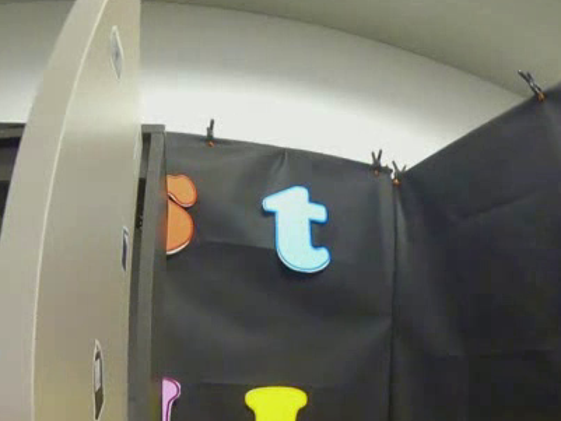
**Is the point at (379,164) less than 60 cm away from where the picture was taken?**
No.

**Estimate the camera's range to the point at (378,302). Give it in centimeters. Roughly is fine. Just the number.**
109

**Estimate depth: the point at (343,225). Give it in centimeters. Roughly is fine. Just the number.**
116

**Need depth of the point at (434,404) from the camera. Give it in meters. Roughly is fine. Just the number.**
0.86

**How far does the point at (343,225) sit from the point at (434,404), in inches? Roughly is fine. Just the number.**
22

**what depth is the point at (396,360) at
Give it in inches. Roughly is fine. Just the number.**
40

